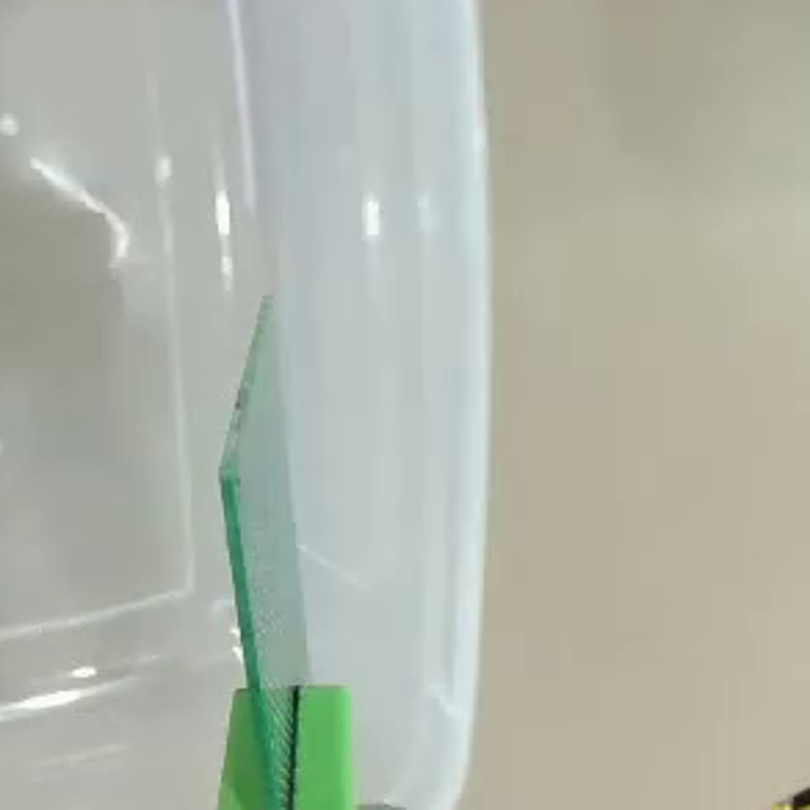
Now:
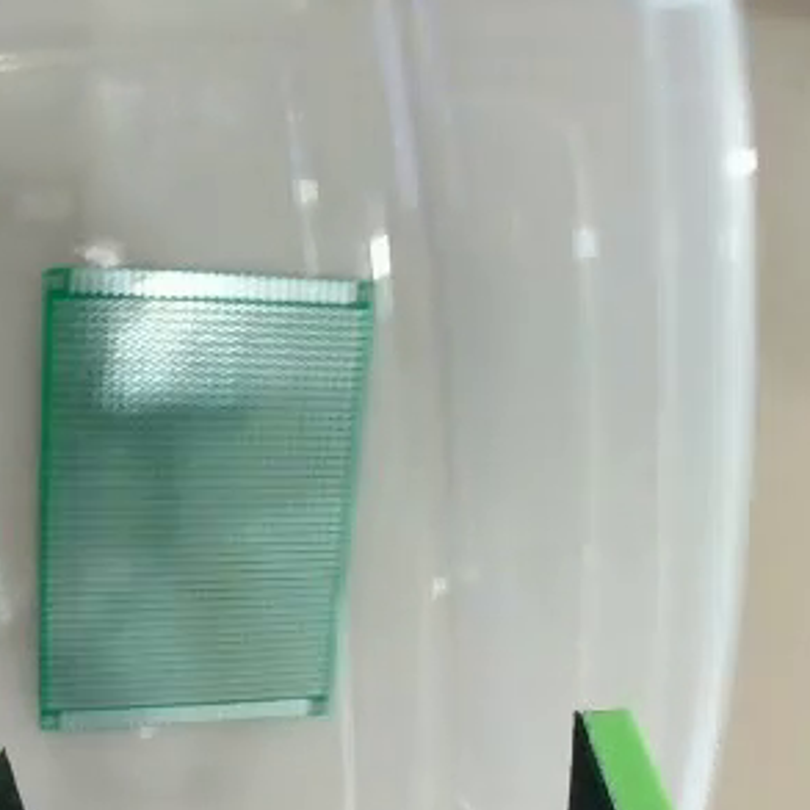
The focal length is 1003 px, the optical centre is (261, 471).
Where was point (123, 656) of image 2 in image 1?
out of view
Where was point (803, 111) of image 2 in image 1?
out of view
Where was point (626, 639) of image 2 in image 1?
[410, 320]
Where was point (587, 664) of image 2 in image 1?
[382, 357]
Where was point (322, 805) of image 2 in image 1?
[159, 539]
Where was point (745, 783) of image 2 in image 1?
[589, 578]
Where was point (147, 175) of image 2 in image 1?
out of view
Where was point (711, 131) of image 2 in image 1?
out of view
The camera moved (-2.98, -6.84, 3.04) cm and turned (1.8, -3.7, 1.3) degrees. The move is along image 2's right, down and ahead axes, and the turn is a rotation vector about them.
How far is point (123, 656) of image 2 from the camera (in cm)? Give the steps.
Match in image 1: out of view, so can't triangulate
Depth: about 25.9 cm
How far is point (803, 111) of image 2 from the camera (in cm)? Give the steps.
Match in image 1: out of view, so can't triangulate
Depth: about 26.6 cm
